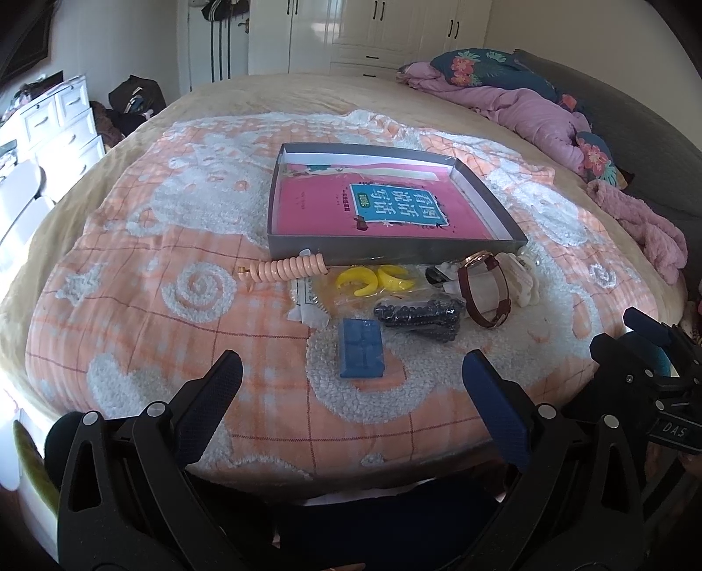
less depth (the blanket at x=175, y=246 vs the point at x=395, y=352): The point at x=395, y=352
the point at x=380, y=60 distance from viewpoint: 78.8 inches
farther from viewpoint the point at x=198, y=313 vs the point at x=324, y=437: The point at x=198, y=313
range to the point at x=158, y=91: 52.3 inches
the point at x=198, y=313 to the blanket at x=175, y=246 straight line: 3.8 inches
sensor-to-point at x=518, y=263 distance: 9.7 inches
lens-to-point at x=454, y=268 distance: 10.4 inches
